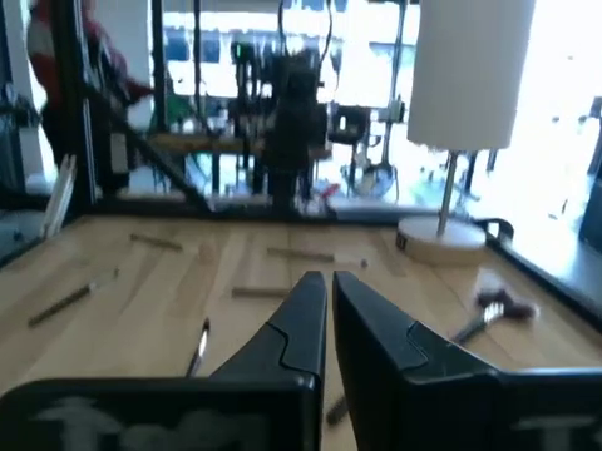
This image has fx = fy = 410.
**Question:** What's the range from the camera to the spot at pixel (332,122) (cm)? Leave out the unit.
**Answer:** 60.9

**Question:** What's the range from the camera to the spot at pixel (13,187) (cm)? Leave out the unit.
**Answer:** 75.3

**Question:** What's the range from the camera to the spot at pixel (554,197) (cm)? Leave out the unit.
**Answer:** 415.4

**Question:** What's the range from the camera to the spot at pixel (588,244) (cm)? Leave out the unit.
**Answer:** 321.0

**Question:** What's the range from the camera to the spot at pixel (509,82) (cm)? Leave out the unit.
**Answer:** 54.2

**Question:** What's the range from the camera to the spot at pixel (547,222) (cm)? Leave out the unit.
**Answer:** 372.1

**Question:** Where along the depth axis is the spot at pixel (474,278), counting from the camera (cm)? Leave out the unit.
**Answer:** 58.2

